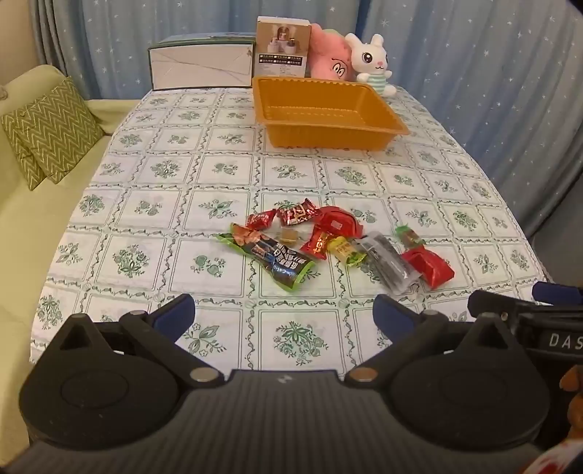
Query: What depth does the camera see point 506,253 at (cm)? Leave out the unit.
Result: 35.3
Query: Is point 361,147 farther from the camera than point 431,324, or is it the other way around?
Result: point 361,147
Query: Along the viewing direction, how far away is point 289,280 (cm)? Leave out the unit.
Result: 28.5
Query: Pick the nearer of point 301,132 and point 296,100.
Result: point 301,132
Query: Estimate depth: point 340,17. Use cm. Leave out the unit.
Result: 64.1
